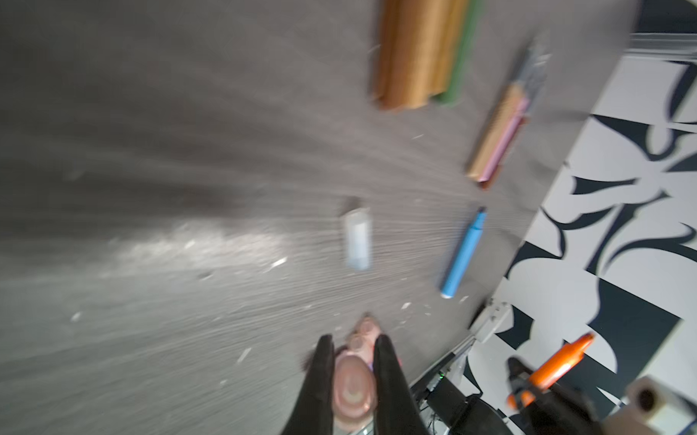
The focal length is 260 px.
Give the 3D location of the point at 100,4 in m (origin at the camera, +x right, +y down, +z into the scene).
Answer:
(-0.061, -0.049, 0.061)

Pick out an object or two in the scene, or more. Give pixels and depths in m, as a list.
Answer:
- pinkish cap (350,387): 0.070 m

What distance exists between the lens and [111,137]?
7.3 centimetres

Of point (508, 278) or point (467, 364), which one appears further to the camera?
point (467, 364)

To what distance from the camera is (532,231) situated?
0.69m

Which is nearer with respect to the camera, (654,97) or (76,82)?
(76,82)

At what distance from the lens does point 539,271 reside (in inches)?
26.51

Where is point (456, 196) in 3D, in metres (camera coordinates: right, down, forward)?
(0.107, -0.020, 0.252)

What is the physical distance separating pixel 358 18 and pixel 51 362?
6.43 inches

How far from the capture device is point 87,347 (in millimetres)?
95

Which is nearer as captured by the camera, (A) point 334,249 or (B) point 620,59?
(A) point 334,249

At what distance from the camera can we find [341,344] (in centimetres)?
22.3

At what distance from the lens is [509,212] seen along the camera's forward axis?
16.78 inches

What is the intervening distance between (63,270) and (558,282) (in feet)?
2.79

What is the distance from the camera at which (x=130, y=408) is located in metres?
0.12

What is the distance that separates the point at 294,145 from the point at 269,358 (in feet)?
0.42

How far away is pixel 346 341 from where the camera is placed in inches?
8.98

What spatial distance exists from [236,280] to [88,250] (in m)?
0.05
